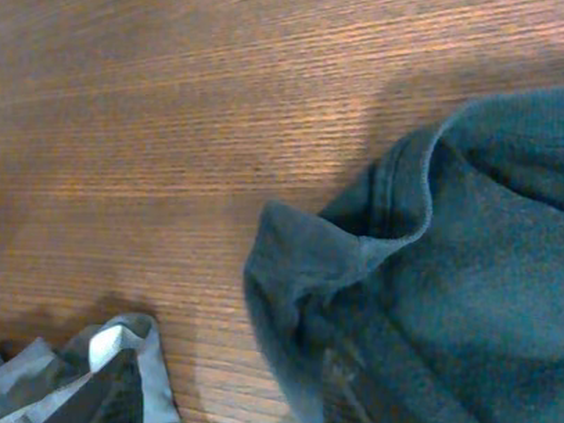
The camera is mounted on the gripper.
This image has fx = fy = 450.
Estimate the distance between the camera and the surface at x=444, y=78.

6.6 in.

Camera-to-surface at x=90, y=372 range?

7.3 in, roughly.

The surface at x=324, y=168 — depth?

Looks like 7.2 in.

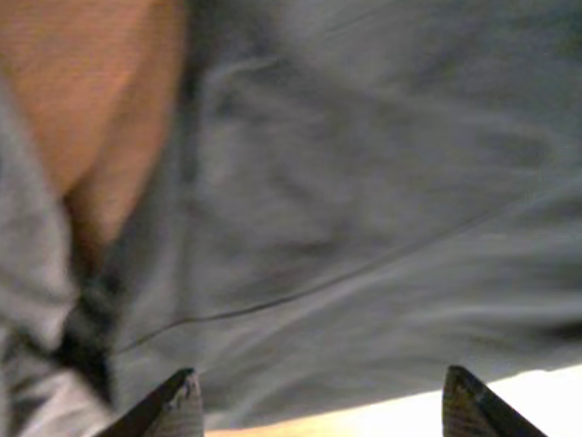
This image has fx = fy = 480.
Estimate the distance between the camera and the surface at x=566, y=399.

9.9 in.

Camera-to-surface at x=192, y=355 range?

8.3 in, roughly.

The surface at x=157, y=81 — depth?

Looks like 7.1 in.

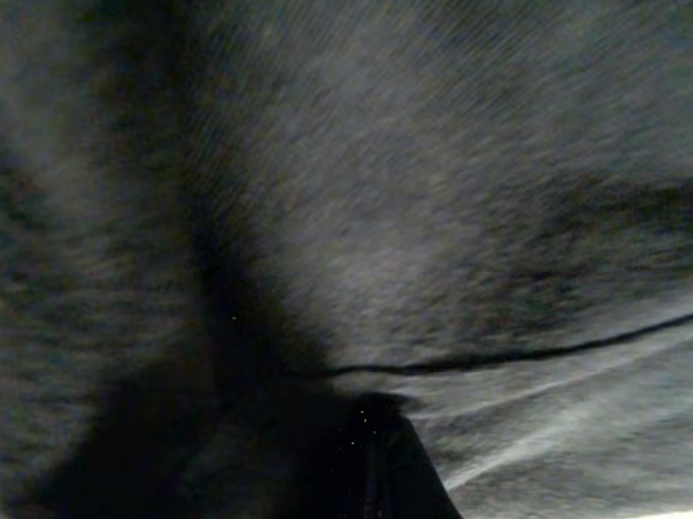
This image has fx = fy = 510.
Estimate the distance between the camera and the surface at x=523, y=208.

3.0 in.

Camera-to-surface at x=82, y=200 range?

2.8 in, roughly.

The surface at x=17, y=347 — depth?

Looks like 3.0 in.

